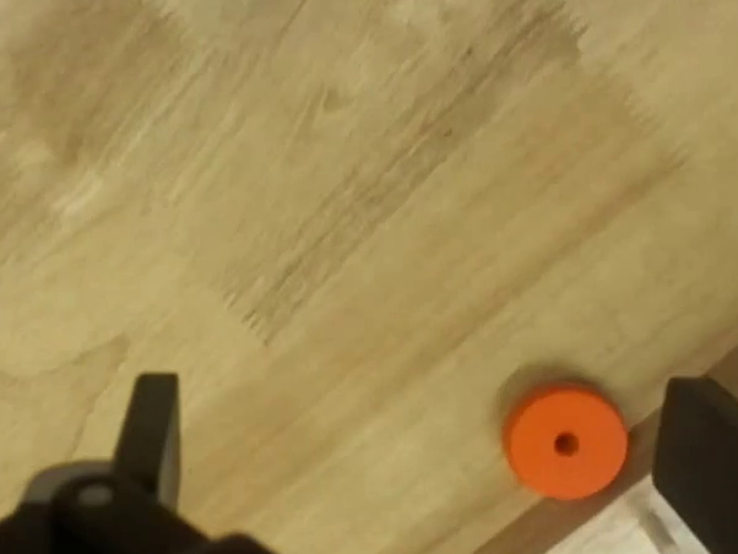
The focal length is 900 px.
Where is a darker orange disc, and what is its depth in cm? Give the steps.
Pixel: (565, 432)
Opposite edges: (524, 399), (609, 484)
Apparent span = sqrt((609 - 524)**2 + (484 - 399)**2) = 120 px
Actual span ~ 3.7 cm
Distance = focal length * actual span / apparent span = 900 * 3.7 / 120 = 27.8 cm
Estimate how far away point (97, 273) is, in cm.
29.7
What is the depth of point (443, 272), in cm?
28.2
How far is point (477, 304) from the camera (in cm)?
28.3
